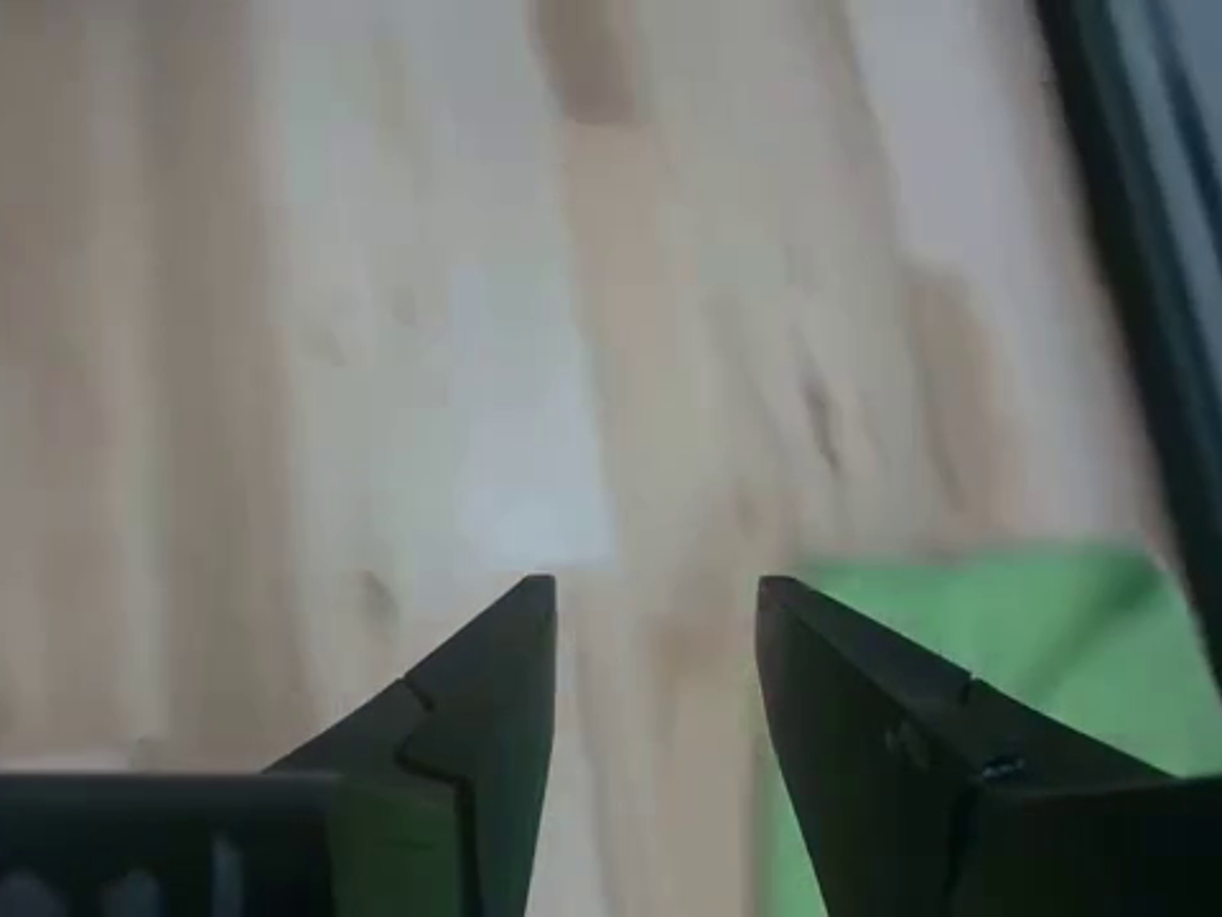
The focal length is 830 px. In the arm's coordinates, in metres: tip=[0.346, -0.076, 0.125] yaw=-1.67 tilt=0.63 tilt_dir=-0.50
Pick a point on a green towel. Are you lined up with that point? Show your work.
Green towel: at (1065, 620)
Spot straight below the gripper: (485, 623)
Error right in the image ≈ 0.206 m
Error up in the image ≈ 0.001 m
Image right, in the arm's axes = (cos(yaw), sin(yaw)) = (cos(-1.67), sin(-1.67)) = (-0.099, -0.995)
Image up, in the arm's axes = (-sin(yaw), cos(yaw)) = (0.995, -0.099)
Move = error right × image right + error up × image up = 0.206 × (-0.099, -0.995) + 0.001 × (0.995, -0.099) = (-0.019, -0.205) m
New position = tip + move = (0.346, -0.076) + (-0.019, -0.205) = (0.327, -0.281) m
Distance to move = √((-0.019)² + (-0.205)²) = 0.206 m
Lined up (within 0.02 m)? 0.206 ≥ 0.02, so no
